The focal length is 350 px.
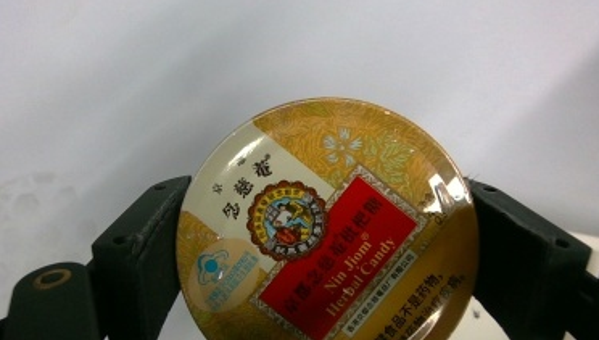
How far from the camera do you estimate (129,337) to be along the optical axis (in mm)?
69

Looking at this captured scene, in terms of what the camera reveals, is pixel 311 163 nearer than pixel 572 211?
Yes

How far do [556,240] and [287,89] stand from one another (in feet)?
0.429

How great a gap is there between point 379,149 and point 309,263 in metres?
0.030

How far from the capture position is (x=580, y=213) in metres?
0.183

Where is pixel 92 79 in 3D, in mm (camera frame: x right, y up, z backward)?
(-102, 45, -169)

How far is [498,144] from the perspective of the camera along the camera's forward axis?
181 mm

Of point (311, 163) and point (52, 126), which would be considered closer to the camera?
point (311, 163)

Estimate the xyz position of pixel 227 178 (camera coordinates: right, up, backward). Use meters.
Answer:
(-0.016, -0.002, -0.077)

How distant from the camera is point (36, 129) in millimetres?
167

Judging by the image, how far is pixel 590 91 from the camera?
0.602 feet

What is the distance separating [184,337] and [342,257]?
13.0cm

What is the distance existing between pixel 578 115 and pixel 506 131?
3.9cm

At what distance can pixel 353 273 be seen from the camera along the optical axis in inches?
3.09

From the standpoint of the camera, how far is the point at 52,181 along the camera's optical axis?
167mm

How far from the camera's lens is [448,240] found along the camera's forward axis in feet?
0.259

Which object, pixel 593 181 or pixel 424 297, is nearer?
pixel 424 297

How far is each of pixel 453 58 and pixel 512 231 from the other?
128 mm

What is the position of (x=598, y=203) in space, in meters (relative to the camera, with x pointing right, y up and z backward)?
(0.153, -0.017, -0.183)

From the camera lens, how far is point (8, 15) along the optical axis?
0.547 ft

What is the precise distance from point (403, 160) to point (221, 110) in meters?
0.117
